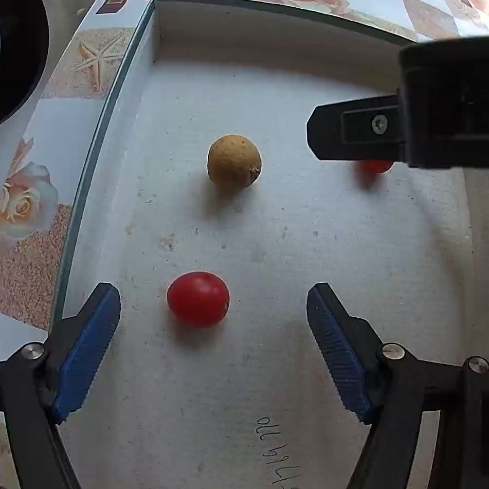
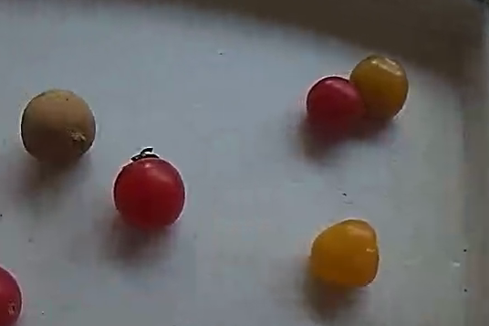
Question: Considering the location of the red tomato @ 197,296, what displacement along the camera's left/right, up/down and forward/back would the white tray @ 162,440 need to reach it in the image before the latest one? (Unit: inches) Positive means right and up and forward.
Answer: [0.6, 2.7, 0.2]

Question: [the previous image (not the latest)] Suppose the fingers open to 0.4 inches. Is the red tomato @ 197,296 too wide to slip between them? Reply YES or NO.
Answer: YES

